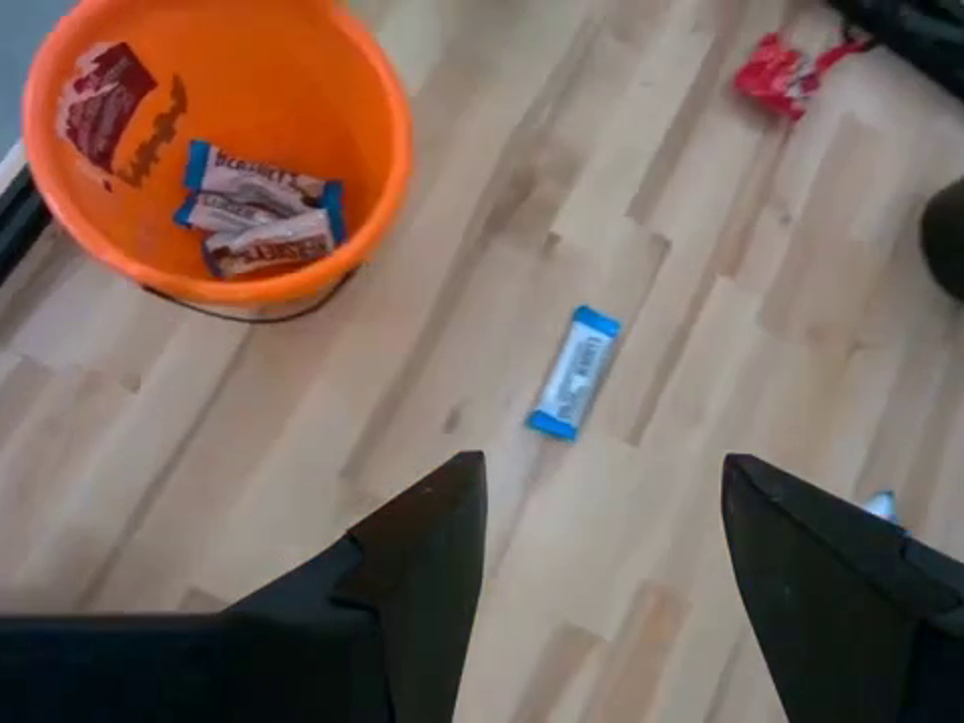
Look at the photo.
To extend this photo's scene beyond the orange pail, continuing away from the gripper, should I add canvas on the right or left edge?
Left

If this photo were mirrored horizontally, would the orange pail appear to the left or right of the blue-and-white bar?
Right

